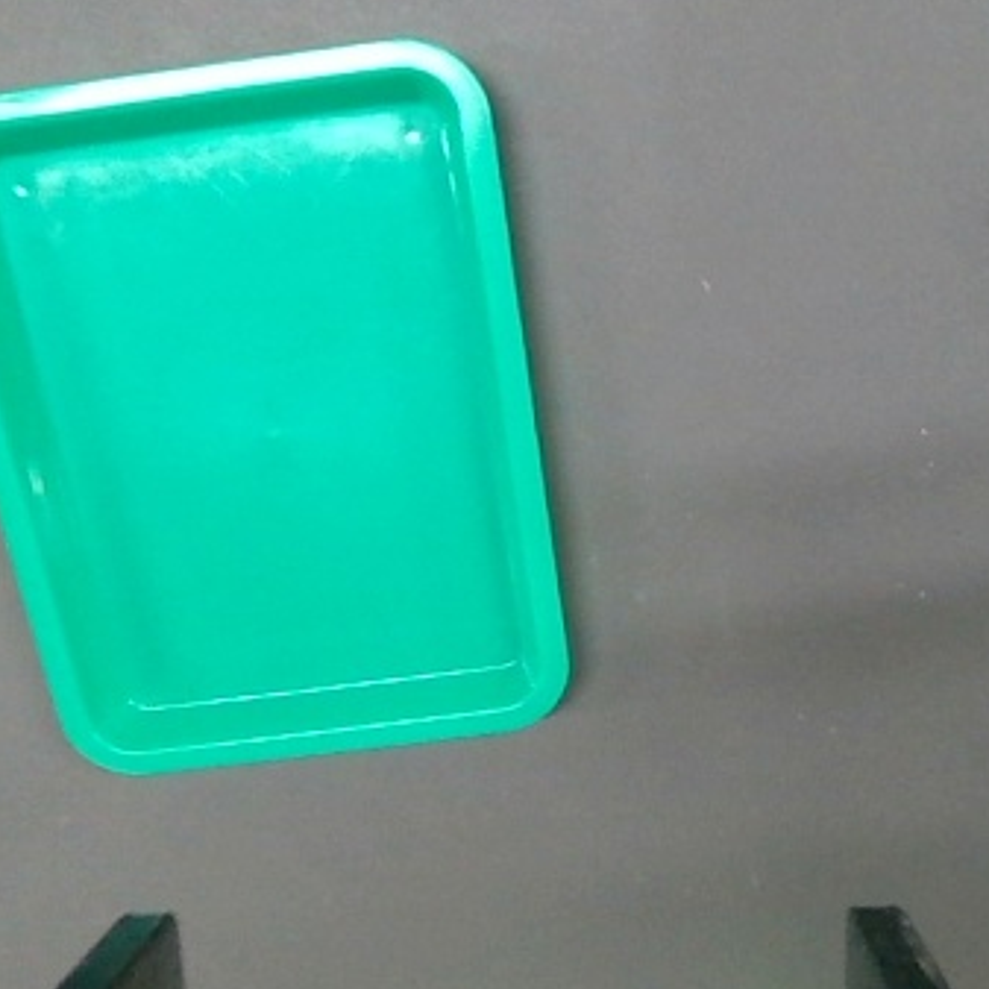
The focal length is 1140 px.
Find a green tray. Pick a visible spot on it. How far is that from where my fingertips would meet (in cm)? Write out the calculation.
Where the fingertips would meet: pixel (518, 985), depth ≈ 16.4 cm
Green tray: pixel (224, 286), depth ≈ 54.5 cm
Forward = object depth - fingertip depth = 54.5 - 16.4 = 38.1 cm
Right of the fingertips ≈ -16.5 cm
Down from the fingertips ≈ -19.2 cm
Straight-line distance = √(forward² + right² + down²) = √(38.1² + (-16.5)² + (-19.2)²) = 45.7 cm
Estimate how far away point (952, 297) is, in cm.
55.3
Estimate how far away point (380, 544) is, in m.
0.585
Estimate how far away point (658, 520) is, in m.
0.584
